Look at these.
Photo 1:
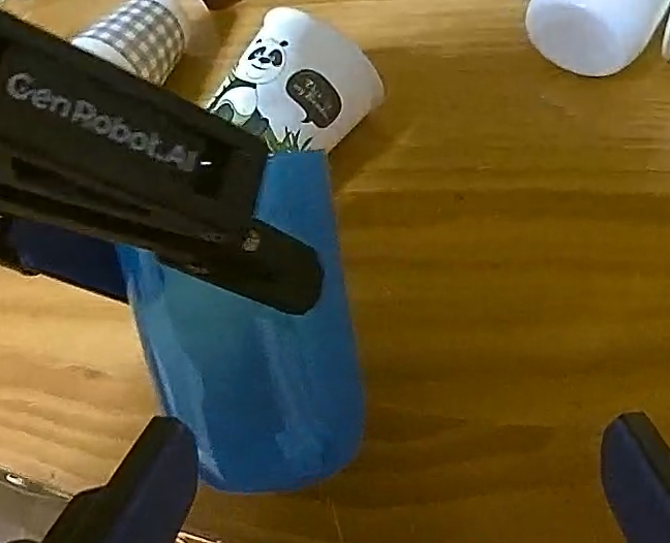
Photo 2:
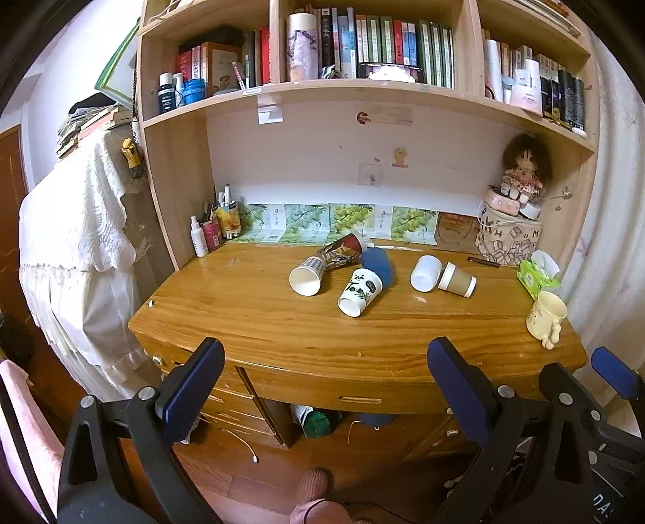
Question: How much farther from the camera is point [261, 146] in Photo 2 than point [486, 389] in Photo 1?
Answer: 48.3 centimeters

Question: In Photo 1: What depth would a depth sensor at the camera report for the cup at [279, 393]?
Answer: about 17.8 centimeters

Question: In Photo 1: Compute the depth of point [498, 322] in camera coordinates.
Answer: about 24.4 centimeters

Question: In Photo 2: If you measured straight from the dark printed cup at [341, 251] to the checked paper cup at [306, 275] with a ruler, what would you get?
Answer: about 12.4 centimeters

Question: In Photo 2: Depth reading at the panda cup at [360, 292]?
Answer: about 48.3 centimeters

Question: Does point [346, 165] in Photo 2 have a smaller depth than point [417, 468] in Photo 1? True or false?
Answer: false

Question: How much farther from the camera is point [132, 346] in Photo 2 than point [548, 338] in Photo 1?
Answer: 33.6 centimeters

